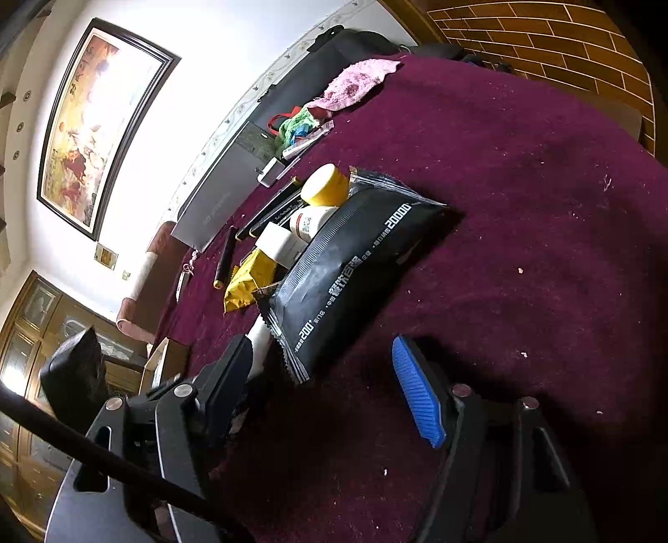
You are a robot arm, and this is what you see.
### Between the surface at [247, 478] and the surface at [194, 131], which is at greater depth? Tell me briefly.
That's the surface at [194, 131].

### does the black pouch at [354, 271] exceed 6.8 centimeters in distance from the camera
yes

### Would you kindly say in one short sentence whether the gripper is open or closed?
The gripper is open.

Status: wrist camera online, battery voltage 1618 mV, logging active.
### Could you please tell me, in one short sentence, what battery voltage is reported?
The reported battery voltage is 1618 mV.

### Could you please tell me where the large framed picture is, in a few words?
On the white wall

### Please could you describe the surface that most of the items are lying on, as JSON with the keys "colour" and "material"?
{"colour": "dark purple", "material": "fabric"}

